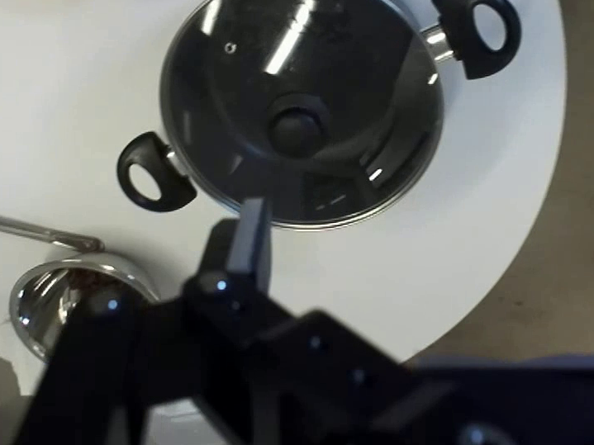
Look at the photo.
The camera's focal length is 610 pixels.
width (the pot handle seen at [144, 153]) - 2.2 in
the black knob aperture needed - 1.8 in
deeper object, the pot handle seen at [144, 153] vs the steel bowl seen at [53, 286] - the steel bowl
